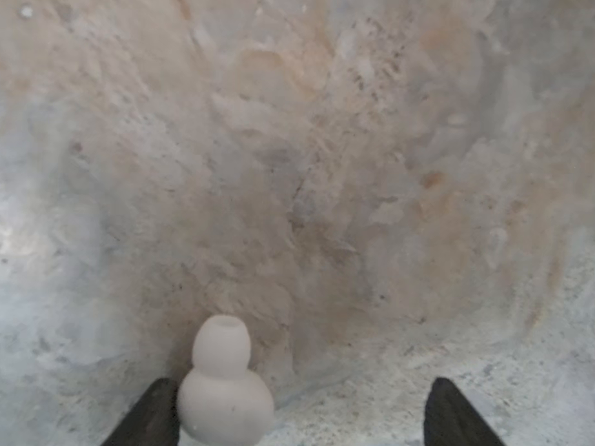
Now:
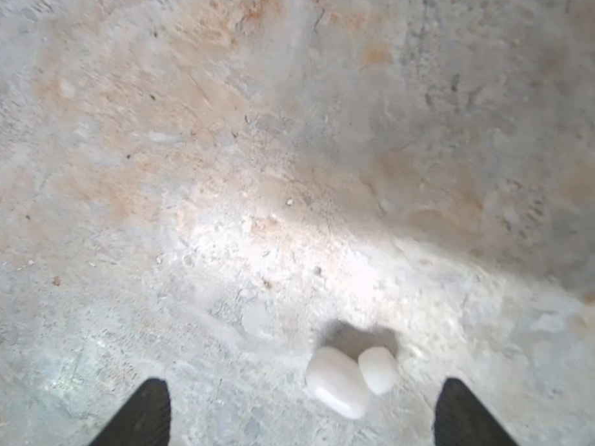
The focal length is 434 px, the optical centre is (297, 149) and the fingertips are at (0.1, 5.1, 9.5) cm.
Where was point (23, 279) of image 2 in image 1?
out of view
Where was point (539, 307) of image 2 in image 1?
[380, 194]
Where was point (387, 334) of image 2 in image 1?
[188, 245]
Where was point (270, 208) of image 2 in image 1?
out of view
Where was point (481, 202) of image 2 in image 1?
[334, 47]
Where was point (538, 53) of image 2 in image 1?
out of view
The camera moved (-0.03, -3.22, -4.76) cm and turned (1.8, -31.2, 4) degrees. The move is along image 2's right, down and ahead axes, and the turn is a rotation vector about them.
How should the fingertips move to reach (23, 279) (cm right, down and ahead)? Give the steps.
Same point in image 1: out of view, so can't triangulate
Estimated depth ≈ 17.0 cm
Right of the camera ≈ -10.7 cm
Down from the camera ≈ 4.7 cm
From the fingertips = (right, down, depth) - fingertips = (-10.7, 4.7, 17.0) - (0.1, 5.1, 9.5) = (-10.8, -0.4, 7.5) cm
Between the fingers? no
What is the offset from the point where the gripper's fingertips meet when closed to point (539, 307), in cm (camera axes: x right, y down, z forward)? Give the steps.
Same point in image 1: (380, 194)
Lens distortion: small
With the camera's turn undone = (380, 194) rotated by (-1.8, 31.2, -4) degrees = (694, 207)
Shift in x = 694 - 539 = 155 px
Pixels from centre = 694 - 297 = 397 px
Depth = (focal length * move right - pixels from centre * move ahead) / shift = (434 * (-0.03) - 397 * (-4.76)) / 155 = (-13.02 - (-1889.72)) / 155 = 1876.7 / 155 = 12.1 cm
Right of the camera ≈ 6.8 cm
Down from the camera ≈ 4.1 cm
From the fingertips = (right, down, depth) - fingertips = (6.8, 4.1, 12.1) - (0.1, 5.1, 9.5) = (6.7, -1.0, 2.6) cm
Between the fingers? no
